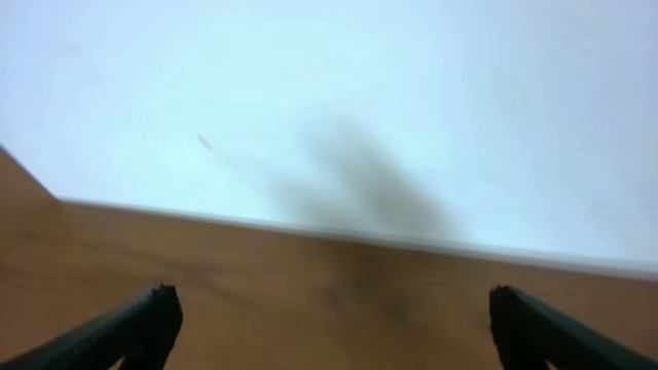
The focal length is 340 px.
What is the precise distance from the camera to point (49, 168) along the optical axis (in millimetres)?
523

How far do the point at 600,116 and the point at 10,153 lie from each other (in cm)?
76.5

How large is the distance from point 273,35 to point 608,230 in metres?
0.461

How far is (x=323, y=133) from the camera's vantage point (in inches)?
14.57

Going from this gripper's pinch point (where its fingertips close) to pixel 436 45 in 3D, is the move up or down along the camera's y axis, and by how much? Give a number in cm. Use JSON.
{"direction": "up", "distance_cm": 15.1}

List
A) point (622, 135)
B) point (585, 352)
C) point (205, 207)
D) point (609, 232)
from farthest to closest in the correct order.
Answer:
1. point (205, 207)
2. point (609, 232)
3. point (622, 135)
4. point (585, 352)

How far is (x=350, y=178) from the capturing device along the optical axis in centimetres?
41.4

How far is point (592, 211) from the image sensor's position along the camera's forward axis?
394 mm

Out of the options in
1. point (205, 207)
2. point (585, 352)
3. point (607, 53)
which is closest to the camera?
point (585, 352)

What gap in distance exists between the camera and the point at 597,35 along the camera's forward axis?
251 millimetres

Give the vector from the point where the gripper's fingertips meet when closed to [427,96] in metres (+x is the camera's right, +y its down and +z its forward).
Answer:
(0.091, -0.118, 0.218)

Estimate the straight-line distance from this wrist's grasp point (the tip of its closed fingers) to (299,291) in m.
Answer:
0.381

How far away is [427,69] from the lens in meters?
0.295

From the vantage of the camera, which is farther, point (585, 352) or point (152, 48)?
point (152, 48)

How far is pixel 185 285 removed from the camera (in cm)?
46.9

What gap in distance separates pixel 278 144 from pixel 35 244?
455 mm

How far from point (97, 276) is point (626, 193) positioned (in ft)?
2.271

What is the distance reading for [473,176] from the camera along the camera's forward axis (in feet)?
1.244

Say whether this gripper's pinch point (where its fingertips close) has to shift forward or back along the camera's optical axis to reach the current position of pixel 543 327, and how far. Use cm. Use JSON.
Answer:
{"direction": "back", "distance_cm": 2.3}

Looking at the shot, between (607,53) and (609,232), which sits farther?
(609,232)

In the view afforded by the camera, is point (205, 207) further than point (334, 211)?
Yes

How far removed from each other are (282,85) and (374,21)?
11.1cm

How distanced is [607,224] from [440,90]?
29.5 cm

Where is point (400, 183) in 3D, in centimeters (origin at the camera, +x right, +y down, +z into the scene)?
(8.4, -0.3, 40.7)

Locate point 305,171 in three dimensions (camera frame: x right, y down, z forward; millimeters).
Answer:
(-32, -18, 419)

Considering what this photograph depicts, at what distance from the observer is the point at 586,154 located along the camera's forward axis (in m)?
0.333

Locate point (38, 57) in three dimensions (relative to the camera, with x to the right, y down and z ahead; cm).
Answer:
(-32.3, -14.2, 36.5)
